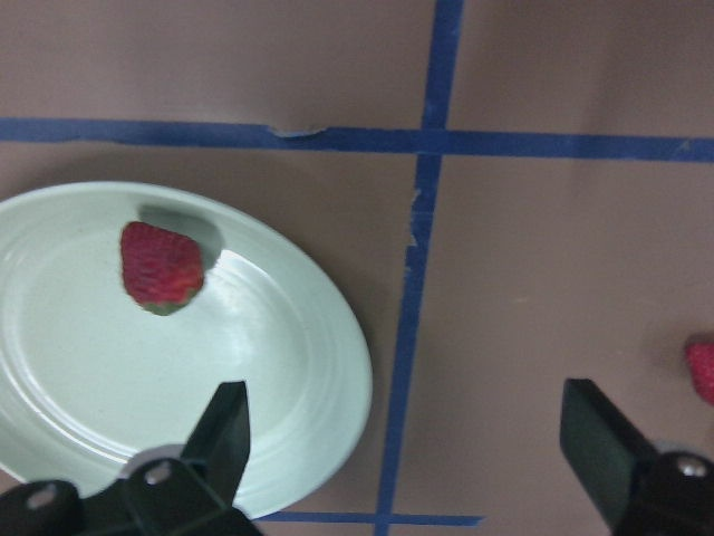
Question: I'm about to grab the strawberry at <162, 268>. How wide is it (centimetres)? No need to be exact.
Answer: 3 centimetres.

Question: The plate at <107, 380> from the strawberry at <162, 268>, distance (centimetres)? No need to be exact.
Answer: 9 centimetres.

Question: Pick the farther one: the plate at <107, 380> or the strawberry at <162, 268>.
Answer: The plate.

